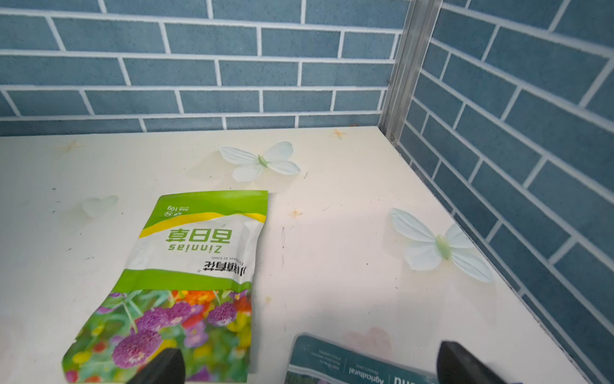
The spot at (231, 298) or the spot at (170, 201), farther from camera? Tell me briefly. -> Farther: the spot at (170, 201)
Range to the green-white bag at (184, 285)? In m, please. Tell me briefly. -> About 0.209 m from the camera.
What is the distance between the camera and the spot at (17, 215)? In m, please. Tell me briefly. -> About 0.257 m.
Taking the spot at (587, 9) as the reference, how far behind it is the spot at (163, 126) in depth? In m, please. Tell me briefly. -> Roughly 0.198 m.
Estimate the camera's range to the spot at (513, 321). In m, please. Tell me briefly. -> Somewhere near 0.229 m.
I want to know how far the spot at (170, 240) is from the camera. In m, please. Tell me briefly. -> Maybe 0.241 m.
how far apart the green-white bag at (184, 285) and the spot at (170, 201)
In m, please. Tell me briefly. -> 0.111 m or so.
